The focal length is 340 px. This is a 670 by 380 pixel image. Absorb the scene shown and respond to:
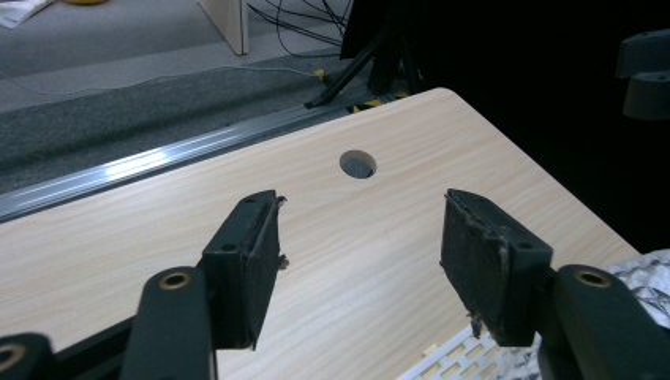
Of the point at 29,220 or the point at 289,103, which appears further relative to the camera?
the point at 289,103

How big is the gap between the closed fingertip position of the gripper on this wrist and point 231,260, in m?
0.054

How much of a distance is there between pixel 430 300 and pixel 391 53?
1218mm

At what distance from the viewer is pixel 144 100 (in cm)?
133.1

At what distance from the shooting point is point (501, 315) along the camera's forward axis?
0.238ft

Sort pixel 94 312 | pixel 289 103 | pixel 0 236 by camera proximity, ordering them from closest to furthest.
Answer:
pixel 94 312, pixel 0 236, pixel 289 103

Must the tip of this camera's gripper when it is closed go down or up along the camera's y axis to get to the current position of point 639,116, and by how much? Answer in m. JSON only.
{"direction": "up", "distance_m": 0.048}

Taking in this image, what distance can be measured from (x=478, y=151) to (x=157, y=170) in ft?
3.321

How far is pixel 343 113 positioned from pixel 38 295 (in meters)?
1.258

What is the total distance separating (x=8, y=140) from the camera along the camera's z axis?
43.88 inches

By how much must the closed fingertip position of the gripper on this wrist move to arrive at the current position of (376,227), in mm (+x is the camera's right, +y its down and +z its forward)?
(38, 35, 279)

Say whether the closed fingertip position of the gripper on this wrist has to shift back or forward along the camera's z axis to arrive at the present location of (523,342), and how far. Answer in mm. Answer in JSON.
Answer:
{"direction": "back", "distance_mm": 40}

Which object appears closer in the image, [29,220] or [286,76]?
[29,220]

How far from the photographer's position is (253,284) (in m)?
0.075

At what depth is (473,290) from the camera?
0.084 m

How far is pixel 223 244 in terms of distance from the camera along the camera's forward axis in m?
0.072

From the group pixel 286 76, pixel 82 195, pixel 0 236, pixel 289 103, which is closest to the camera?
pixel 0 236

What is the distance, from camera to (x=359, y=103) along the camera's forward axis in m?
1.504

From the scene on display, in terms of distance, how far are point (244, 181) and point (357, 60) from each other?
1128 millimetres

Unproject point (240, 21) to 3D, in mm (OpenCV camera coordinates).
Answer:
(-408, -732, 1480)

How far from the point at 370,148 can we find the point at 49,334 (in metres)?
0.383

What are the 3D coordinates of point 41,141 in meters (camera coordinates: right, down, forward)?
(-0.979, -0.162, 1.135)

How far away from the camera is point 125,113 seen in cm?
127.4

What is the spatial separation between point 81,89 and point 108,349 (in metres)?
1.606

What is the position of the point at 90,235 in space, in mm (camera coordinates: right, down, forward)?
(-238, 44, 332)

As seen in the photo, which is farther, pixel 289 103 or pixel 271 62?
pixel 271 62

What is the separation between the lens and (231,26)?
154.7cm
